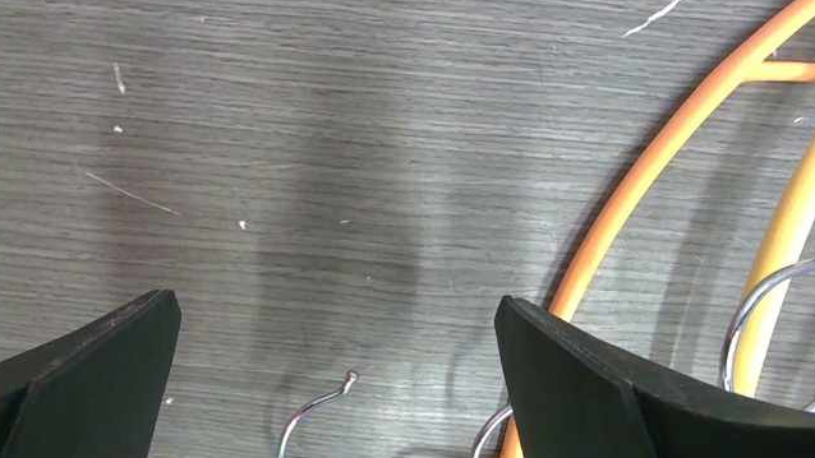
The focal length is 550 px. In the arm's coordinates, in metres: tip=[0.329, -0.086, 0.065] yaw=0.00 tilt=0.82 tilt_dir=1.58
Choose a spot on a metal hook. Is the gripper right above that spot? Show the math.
Metal hook: pixel (806, 265)
Going straight down, the gripper lands at: (336, 284)
Gap right in the image ≈ 0.141 m
Gap up in the image ≈ 0.009 m
Image right, in the arm's axes = (cos(yaw), sin(yaw)) = (cos(0.00), sin(0.00)) = (1.000, 0.000)
Image up, in the arm's axes = (-sin(yaw), cos(yaw)) = (0.000, 1.000)
Move = gap right × image right + gap up × image up = 0.141 × (1.000, 0.000) + 0.009 × (0.000, 1.000) = (0.141, 0.009) m
Target = tip + move = (0.329, -0.086) + (0.141, 0.009) = (0.470, -0.077) m
Length of the move = √(0.141² + 0.009²) = 0.141 m
Lined up (within 0.02 m)? 0.141 ≥ 0.02, so no
